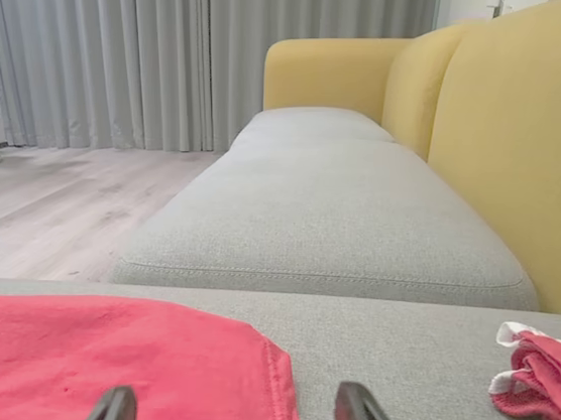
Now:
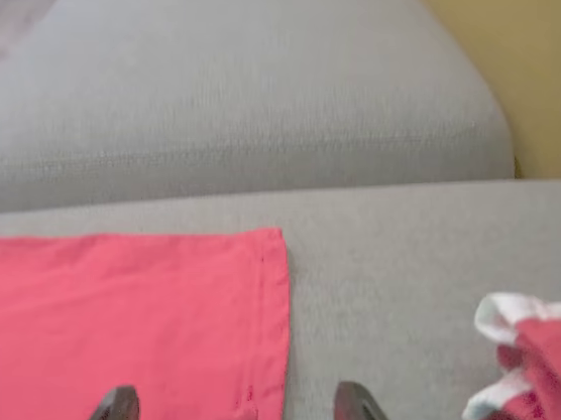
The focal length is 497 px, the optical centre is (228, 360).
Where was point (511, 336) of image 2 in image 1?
[519, 343]
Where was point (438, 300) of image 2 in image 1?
[476, 351]
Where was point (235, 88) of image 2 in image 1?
[332, 239]
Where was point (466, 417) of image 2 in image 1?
[491, 390]
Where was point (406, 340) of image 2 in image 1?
[455, 364]
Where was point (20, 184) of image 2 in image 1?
[170, 280]
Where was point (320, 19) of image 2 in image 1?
[395, 208]
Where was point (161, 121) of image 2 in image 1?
[278, 253]
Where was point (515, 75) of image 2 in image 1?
[541, 258]
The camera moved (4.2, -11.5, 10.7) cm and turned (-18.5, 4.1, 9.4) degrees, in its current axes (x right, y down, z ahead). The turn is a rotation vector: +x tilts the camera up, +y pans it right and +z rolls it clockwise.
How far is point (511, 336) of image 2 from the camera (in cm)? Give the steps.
Match in image 1: (519, 343)
Lens distortion: small
With the camera's turn undone = (519, 343) rotated by (18.5, -4.1, -9.4) degrees = (474, 131)
Disparity in y = 131 − 336 = -205 px
Pixels from centre = 131 − 360 = -229 px
Depth = (focal length × move down − pixels from centre × move ahead) / disparity = (497 × (-11.5) − (-229) × 10.7) / (-205) = (-5715.5 − (-2450.3)) / (-205) = -3265.2 / (-205) = 15.9 cm
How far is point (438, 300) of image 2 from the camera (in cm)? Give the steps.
Match in image 1: (476, 351)
Lens distortion: small
With the camera's turn undone = (476, 351) rotated by (18.5, -4.1, -9.4) degrees = (431, 147)
Disparity in y = 147 − 300 = -153 px
Pixels from centre = 147 − 360 = -213 px
Depth = (focal length × move down − pixels from centre × move ahead) / disparity = (497 × (-11.5) − (-213) × 10.7) / (-153) = (-5715.5 − (-2279.1)) / (-153) = -3436.4 / (-153) = 22.5 cm
